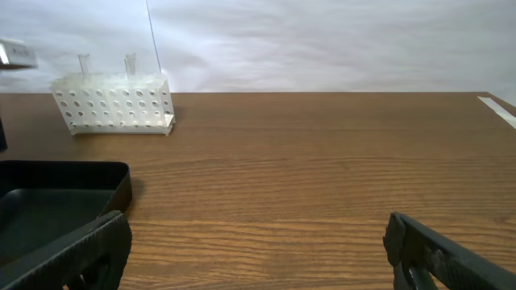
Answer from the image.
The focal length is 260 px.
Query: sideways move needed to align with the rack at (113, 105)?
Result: 26 centimetres to the left
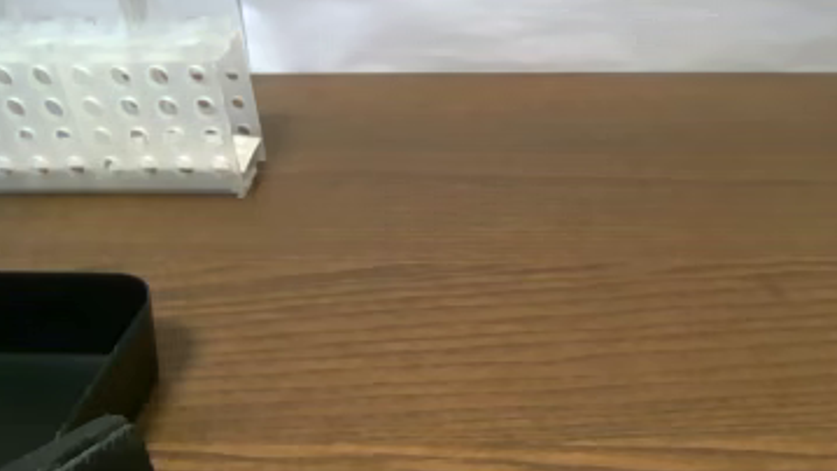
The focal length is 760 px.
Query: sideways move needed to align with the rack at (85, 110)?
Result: 27 centimetres to the left
